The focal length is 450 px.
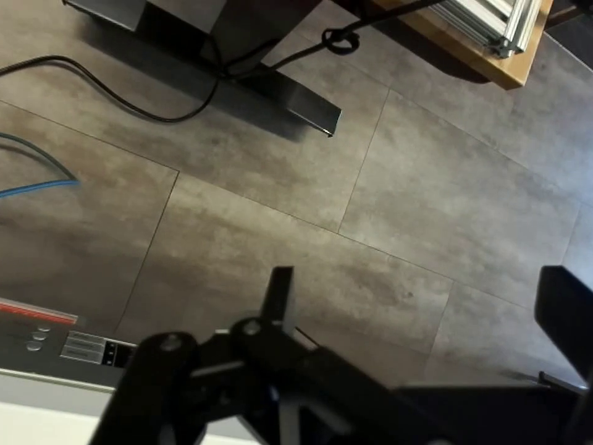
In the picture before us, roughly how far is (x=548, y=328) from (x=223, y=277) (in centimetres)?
108.7

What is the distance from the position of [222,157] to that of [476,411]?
3.705 feet

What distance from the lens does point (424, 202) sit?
137.8 cm

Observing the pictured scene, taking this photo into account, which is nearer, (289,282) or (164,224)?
(289,282)

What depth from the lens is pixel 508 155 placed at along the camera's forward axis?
4.850 ft

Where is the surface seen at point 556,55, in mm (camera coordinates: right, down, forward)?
(904, -582, 1516)

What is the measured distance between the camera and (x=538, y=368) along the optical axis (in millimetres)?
1582

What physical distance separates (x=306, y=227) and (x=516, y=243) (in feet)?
2.54

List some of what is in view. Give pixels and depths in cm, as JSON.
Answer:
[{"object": "grey floor", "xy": [459, 186], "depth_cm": 141.9}]

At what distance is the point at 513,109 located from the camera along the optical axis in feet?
4.82

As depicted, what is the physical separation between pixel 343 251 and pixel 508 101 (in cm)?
76.5

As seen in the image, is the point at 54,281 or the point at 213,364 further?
the point at 54,281

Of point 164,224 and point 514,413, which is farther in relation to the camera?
point 164,224

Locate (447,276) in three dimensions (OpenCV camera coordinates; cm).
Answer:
(48.7, 17.5, 142.5)

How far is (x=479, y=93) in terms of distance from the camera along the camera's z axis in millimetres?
1420

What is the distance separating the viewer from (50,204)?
1.05 metres

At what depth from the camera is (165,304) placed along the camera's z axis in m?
1.15

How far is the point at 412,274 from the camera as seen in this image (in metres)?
1.38
